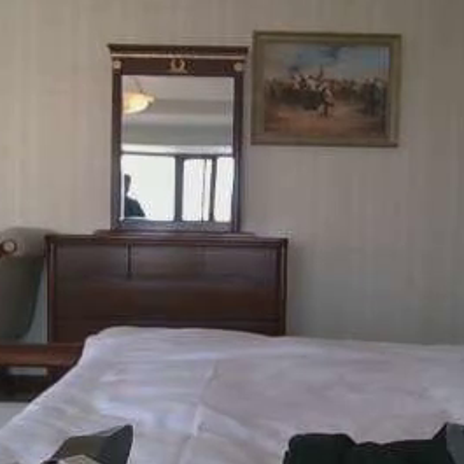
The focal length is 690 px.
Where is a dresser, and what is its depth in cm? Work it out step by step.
Pixel: (221, 281)
Opposite edges: (48, 288), (284, 282)
Size in pixels = √((284 - 48)² + (288 - 282)²) = 236 px
Physical size ≈ 111.3 cm
Distance from the camera = focal length × physical size / size in pixels = 690 × 111.3 / 236 = 325.4 cm
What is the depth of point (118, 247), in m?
3.24
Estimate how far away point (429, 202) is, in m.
3.73
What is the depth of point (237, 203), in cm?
366.5
